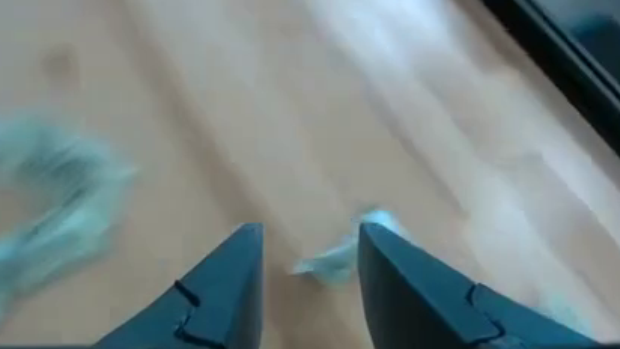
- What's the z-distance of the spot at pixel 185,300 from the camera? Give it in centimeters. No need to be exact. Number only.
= 7
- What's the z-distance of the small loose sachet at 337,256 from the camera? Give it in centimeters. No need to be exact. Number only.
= 21
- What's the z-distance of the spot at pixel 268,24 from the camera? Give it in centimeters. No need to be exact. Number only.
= 28
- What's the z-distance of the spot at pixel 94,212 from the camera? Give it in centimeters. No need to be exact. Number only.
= 19
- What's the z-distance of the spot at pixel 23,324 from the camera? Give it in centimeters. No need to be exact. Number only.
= 17
